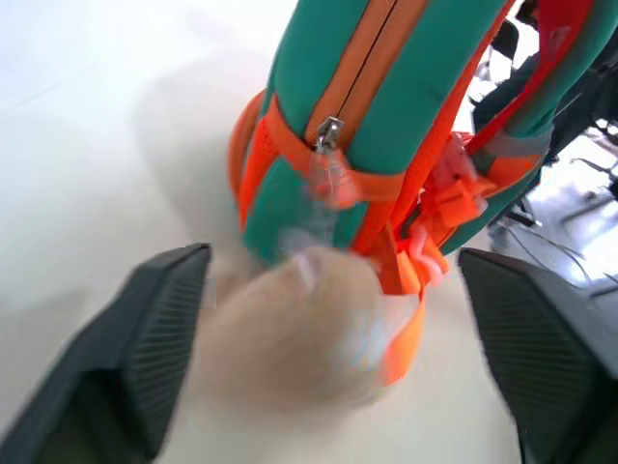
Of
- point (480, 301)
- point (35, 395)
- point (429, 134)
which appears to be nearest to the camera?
point (35, 395)

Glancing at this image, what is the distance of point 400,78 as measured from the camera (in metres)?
0.122

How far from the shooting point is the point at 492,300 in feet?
0.288

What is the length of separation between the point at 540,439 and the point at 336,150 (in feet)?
0.336

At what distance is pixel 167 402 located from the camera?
7.1cm

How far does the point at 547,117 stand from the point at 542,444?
0.157 metres

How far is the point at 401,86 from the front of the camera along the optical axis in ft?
0.406

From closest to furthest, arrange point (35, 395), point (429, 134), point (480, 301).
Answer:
point (35, 395)
point (480, 301)
point (429, 134)

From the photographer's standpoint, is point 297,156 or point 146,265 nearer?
point 146,265

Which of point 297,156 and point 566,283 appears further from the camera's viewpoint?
point 297,156

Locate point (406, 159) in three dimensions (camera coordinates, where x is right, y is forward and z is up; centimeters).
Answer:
(3.6, 14.2, 2.8)

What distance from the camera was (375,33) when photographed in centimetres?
11.6

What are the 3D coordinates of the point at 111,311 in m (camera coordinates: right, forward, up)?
(-0.034, 0.065, -0.013)

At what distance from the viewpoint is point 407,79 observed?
0.122 meters

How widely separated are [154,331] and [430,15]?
0.364 feet

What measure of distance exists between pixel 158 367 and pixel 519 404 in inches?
2.77

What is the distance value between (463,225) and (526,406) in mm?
155

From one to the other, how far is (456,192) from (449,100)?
77 mm

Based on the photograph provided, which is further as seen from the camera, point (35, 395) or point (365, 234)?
point (365, 234)

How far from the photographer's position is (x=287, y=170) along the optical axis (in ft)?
0.505

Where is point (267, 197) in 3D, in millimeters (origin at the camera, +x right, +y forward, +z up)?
(-18, 166, 16)

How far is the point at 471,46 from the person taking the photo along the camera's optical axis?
0.112 metres

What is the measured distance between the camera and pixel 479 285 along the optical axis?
0.096 metres
